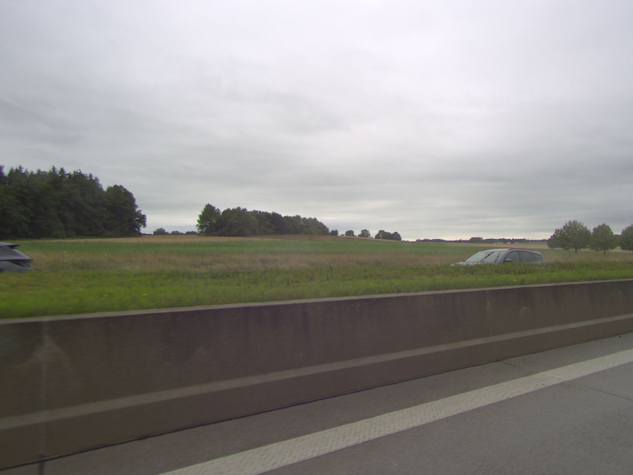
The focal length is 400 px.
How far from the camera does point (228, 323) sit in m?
3.60

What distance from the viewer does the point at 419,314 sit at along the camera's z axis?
15.5 feet

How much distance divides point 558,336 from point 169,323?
5768 mm

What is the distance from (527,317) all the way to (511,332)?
18.2 inches

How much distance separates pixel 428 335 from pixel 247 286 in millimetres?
2251

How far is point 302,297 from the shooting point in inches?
168

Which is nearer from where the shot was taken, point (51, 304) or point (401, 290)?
point (51, 304)

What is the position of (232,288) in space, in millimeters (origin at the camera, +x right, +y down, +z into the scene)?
(-959, 564, 4606)

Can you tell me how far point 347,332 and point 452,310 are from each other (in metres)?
1.67

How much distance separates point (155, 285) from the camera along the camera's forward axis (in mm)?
4983

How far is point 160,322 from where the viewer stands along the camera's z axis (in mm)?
3261

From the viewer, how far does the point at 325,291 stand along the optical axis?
14.6 feet

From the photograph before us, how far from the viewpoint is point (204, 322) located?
3.46 metres

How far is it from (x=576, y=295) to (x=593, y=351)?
1.15m

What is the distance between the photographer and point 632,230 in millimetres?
79722

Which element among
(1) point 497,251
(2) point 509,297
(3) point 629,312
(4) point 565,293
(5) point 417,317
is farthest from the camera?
(1) point 497,251

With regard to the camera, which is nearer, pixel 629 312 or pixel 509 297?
pixel 509 297

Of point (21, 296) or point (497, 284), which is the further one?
point (497, 284)

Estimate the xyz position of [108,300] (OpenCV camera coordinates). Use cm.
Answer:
(-185, 54, 358)

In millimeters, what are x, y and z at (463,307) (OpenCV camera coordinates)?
(1899, 872, 5215)

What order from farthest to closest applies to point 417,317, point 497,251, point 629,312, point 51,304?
point 497,251 → point 629,312 → point 417,317 → point 51,304

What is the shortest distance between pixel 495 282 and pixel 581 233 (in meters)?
75.3

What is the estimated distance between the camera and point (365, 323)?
433 centimetres
